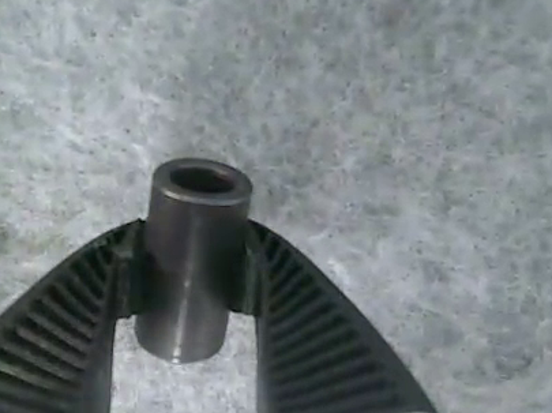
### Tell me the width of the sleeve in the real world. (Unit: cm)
2.0 cm

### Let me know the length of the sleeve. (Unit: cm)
4.0 cm

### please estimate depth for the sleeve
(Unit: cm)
11.5 cm

